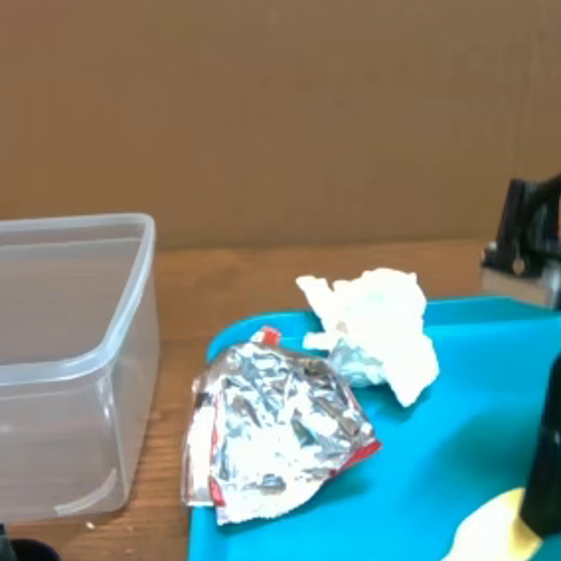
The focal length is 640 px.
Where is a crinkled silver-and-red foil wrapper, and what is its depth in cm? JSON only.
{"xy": [277, 435], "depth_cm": 31.9}
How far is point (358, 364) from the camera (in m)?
0.380
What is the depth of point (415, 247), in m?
0.609
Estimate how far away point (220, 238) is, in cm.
62.2
